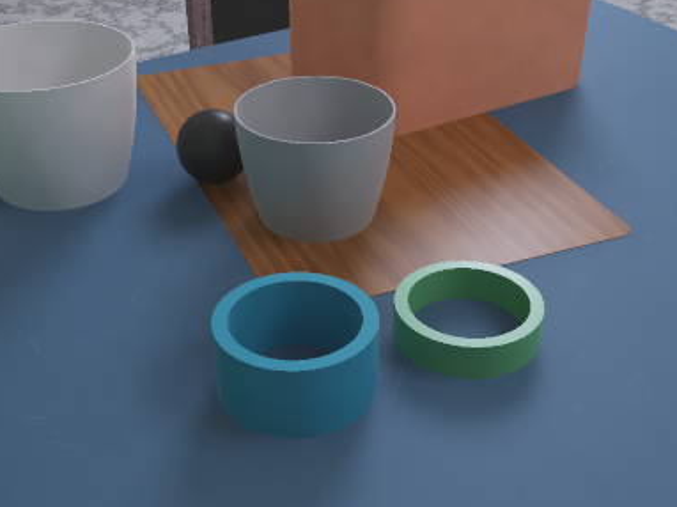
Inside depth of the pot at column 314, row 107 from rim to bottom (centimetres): 8
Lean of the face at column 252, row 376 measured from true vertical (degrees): 0
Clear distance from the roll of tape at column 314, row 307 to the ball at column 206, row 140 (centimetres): 19
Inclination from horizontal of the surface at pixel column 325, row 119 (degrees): 82
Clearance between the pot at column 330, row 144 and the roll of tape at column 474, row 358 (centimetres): 8
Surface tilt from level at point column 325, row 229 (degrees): 75
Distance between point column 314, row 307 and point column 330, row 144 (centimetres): 12
